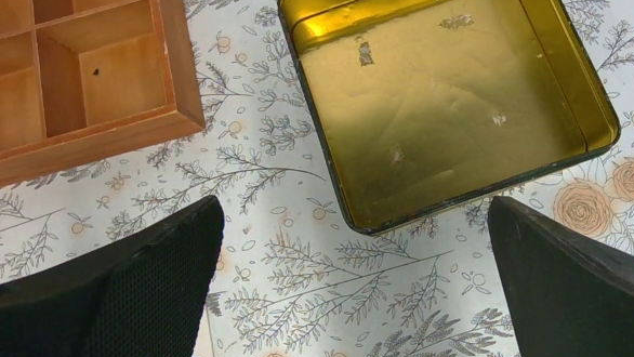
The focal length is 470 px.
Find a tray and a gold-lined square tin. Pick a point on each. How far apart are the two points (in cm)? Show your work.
Tray: pixel (56, 86), depth ≈ 32.4 cm
Gold-lined square tin: pixel (454, 93), depth ≈ 33.2 cm
Difference across the image ≈ 27.9 cm
Depth difference = 33.2 - 32.4 = 0.8 cm
Total distance = √(difference across the image² + depth difference²) = √(27.9² + 0.8²) = 27.9 cm
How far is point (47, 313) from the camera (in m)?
0.07
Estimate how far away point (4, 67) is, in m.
0.35
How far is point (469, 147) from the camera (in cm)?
32.4
